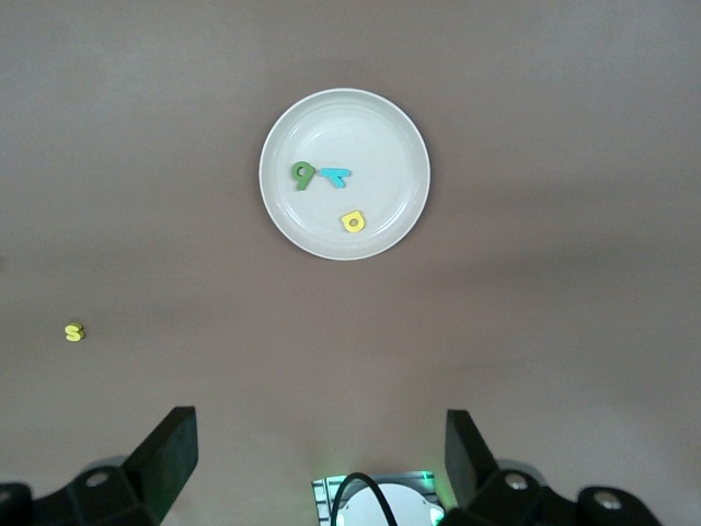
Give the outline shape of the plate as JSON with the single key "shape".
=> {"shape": "round"}
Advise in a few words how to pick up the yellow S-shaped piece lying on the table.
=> Pinch it gently by its edges
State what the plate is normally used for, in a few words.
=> Serving food
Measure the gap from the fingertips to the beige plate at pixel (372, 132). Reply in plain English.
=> The straight-line distance between the gripper tips and the beige plate at pixel (372, 132) is 39.3 centimeters.
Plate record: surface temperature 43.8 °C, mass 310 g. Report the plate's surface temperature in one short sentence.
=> The plate's surface temperature is 43.8 °C.
